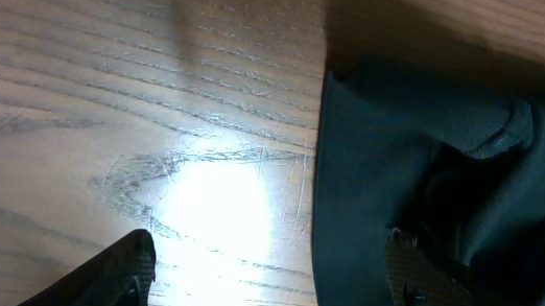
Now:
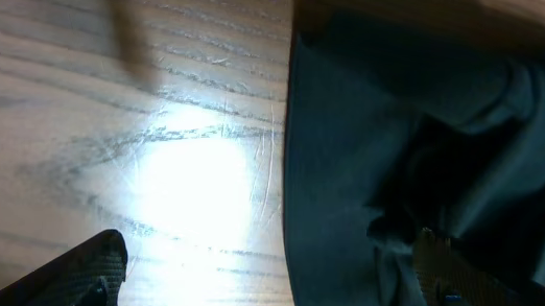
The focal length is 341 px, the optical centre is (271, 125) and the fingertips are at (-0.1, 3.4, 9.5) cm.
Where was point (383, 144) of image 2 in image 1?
[404, 169]
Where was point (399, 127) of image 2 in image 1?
[418, 154]
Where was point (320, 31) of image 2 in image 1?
[349, 70]
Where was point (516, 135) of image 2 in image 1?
[521, 161]
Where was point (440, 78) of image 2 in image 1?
[451, 111]
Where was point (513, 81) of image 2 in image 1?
[515, 114]
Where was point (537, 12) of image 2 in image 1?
[542, 54]
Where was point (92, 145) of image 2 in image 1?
[151, 162]
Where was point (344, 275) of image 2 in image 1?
[367, 293]
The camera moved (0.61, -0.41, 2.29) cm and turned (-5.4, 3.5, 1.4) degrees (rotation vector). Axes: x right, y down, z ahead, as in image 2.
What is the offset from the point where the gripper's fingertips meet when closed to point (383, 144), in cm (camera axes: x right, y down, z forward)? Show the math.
Match in image 1: (404, 169)
Lens distortion: small, but the point shifts too little to triangulate reliably
Estimated depth ≈ 15.7 cm
Right of the camera = (x − centre x) × depth / focal length = (383 − 271) × 15.7 / 341 = 5.2 cm
Down from the camera = (y − centre y) × depth / focal length = (144 − 125) × 15.7 / 341 = 0.9 cm
From the fingertips = (right, down, depth) − fingertips = (5.2, 0.9, 15.7) − (-0.1, 3.4, 9.5) = (5.3, -2.5, 6.2) cm
Between the fingers? no
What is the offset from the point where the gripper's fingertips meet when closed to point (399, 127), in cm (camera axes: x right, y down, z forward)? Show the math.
Match in image 1: (418, 154)
Lens distortion: small
Without the rotation = (418, 154) rotated by (5.4, -3.5, -1.4) degrees = (394, 118)
Disparity in y = 118 − 127 = -9 px, too small to triangulate
Estimated depth ≈ 15.4 cm
Right of the camera = (x − centre x) × depth / focal length = (399 − 271) × 15.4 / 341 = 5.8 cm
Down from the camera = (y − centre y) × depth / focal length = (127 − 125) × 15.4 / 341 = 0.1 cm
From the fingertips = (right, down, depth) − fingertips = (5.8, 0.1, 15.4) − (-0.1, 3.4, 9.5) = (5.9, -3.3, 5.9) cm
Between the fingers? no
